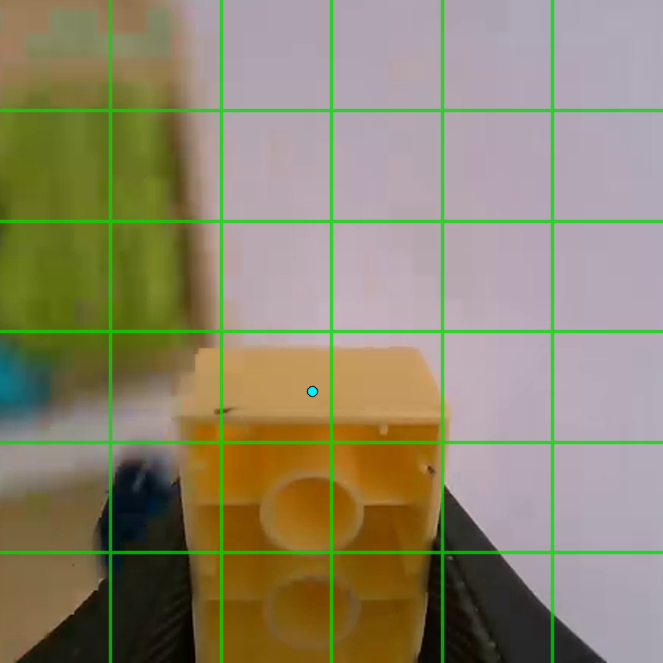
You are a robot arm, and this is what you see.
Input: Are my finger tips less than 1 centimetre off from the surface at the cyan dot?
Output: No.
